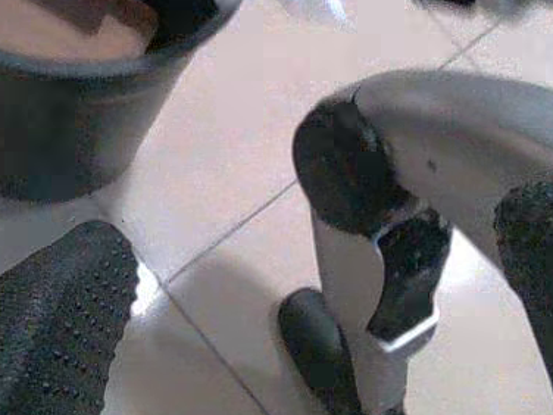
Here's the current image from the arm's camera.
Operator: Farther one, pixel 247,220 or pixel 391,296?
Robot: pixel 247,220
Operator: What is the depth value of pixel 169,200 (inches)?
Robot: 25.0
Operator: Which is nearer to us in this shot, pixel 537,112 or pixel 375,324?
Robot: pixel 537,112
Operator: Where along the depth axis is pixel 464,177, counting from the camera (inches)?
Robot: 11.3
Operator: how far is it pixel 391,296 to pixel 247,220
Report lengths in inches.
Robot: 11.1
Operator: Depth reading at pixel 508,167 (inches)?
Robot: 10.4
